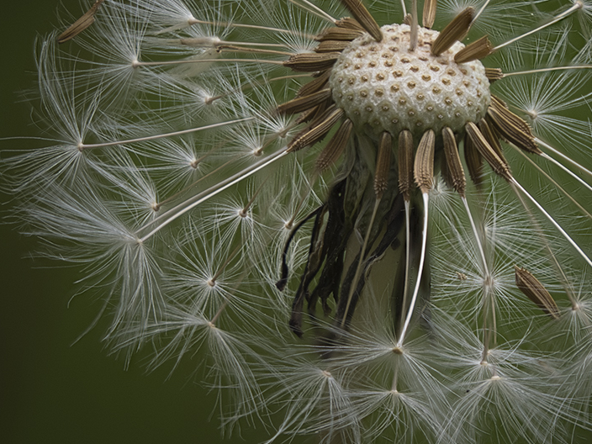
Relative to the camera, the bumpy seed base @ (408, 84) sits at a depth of 5.2cm.
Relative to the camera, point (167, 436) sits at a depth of 7.5cm.
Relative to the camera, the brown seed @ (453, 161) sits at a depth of 5.3cm.
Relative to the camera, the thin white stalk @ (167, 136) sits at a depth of 6.2cm.
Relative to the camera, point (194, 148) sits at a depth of 6.5cm.
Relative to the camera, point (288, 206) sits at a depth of 6.4cm.
